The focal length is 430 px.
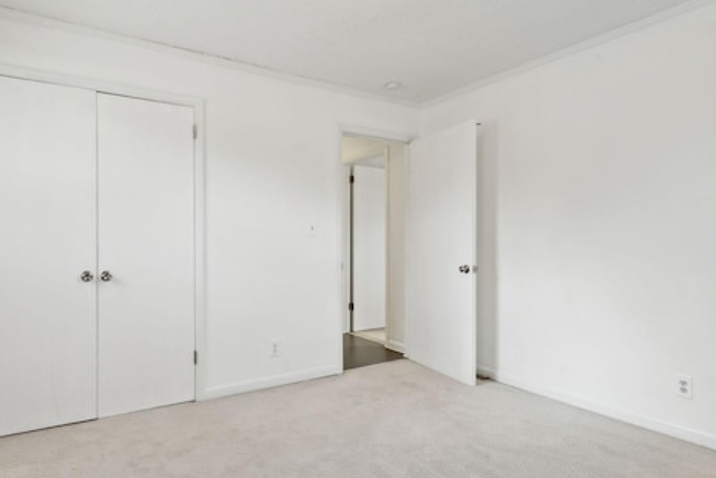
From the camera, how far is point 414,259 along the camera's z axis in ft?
13.1

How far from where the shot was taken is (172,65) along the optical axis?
9.09 feet

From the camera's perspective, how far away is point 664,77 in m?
2.69

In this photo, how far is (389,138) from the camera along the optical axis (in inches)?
156

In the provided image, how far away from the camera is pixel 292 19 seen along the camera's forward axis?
2.49 meters

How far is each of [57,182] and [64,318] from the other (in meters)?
0.80

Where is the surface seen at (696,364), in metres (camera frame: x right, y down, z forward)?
(1.82, 0.69, 2.56)

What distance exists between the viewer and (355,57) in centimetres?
306

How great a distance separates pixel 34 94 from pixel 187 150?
899 millimetres

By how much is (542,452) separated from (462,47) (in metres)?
2.50

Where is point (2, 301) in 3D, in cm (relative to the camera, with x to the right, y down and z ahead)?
(-198, 35, 218)

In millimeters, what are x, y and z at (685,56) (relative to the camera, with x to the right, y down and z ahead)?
(1783, -1007, 2615)

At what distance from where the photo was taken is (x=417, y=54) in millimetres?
3078

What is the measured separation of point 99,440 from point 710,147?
12.0 feet

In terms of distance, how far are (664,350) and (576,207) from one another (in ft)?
3.23

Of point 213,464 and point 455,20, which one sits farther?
point 455,20

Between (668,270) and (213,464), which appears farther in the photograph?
(668,270)

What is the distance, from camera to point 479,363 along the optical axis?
368cm

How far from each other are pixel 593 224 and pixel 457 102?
1557 mm

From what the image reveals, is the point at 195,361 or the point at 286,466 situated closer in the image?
the point at 286,466

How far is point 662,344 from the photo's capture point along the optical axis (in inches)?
105
